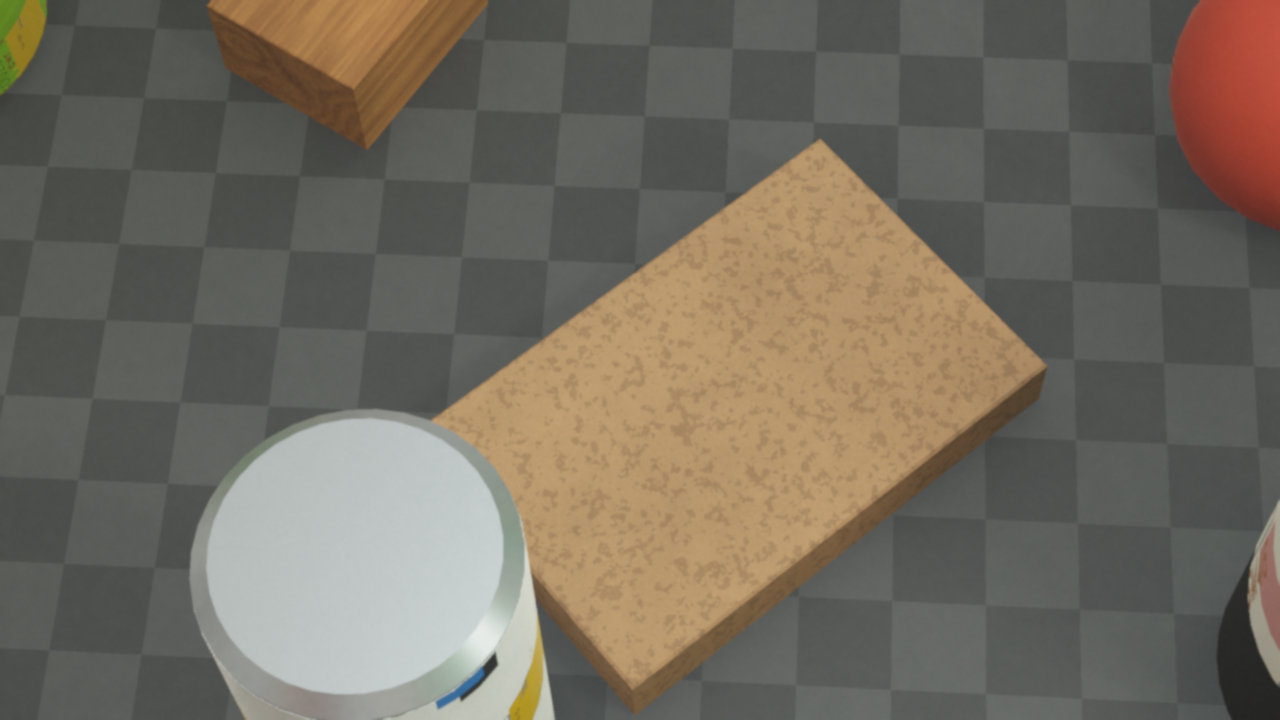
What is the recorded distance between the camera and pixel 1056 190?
2.186ft

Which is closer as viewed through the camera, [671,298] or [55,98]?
[671,298]

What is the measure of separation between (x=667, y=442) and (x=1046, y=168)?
0.444 ft

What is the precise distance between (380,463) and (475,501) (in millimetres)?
21

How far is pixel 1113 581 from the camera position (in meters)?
0.616

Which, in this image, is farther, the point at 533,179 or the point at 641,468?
the point at 533,179

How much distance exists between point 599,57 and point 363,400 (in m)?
0.119

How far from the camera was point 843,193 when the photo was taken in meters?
0.644

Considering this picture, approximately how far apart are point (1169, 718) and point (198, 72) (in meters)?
0.309

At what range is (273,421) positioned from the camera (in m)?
0.641

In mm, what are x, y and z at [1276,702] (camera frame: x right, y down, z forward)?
(143, 77, 567)

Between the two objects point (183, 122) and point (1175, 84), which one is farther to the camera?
point (183, 122)

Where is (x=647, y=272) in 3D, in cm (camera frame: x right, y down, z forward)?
(0.2, -2.2, 63.5)

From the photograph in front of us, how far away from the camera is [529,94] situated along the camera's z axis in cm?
68.3

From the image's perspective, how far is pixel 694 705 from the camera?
1.983ft

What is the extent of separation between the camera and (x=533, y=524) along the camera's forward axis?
0.605 metres

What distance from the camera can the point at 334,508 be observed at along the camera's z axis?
1.629ft
